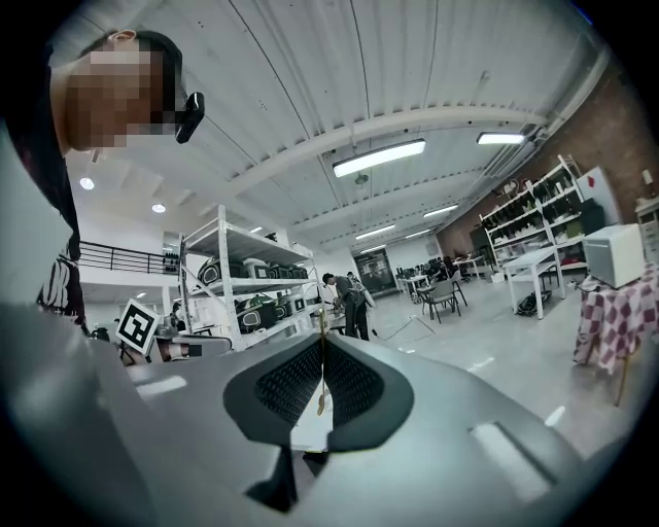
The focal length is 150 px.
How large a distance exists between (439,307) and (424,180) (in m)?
2.962

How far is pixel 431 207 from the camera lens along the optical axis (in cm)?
431.1

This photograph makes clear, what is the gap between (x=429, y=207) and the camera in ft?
14.170

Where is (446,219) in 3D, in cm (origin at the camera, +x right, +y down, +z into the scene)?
(408.7, -136.7, 450.1)

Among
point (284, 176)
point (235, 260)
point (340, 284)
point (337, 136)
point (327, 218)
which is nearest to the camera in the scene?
point (235, 260)

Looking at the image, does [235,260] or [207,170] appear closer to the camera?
[235,260]

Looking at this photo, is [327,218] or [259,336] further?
[327,218]

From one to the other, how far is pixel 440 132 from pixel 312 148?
1.931 m

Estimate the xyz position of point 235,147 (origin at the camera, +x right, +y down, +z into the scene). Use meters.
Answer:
(-1.017, -1.239, 1.354)

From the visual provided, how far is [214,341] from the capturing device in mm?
207

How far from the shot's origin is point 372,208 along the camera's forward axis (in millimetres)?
3679

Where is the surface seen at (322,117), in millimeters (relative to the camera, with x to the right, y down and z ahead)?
(-47, -1482, 1294)

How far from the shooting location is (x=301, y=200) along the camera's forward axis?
2.753 meters

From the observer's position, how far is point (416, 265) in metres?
4.832

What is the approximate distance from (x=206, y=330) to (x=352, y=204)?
12.773ft

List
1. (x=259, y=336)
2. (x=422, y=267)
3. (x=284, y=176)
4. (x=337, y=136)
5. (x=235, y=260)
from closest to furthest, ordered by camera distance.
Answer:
(x=259, y=336)
(x=235, y=260)
(x=337, y=136)
(x=284, y=176)
(x=422, y=267)

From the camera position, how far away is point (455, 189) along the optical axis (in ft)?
11.208

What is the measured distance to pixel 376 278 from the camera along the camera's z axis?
5199 mm

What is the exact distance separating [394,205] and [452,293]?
2.539 metres

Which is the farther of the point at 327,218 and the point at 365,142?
the point at 327,218

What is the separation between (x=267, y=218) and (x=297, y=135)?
1570 millimetres

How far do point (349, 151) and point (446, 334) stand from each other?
3.044 metres

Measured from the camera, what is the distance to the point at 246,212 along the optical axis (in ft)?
7.316
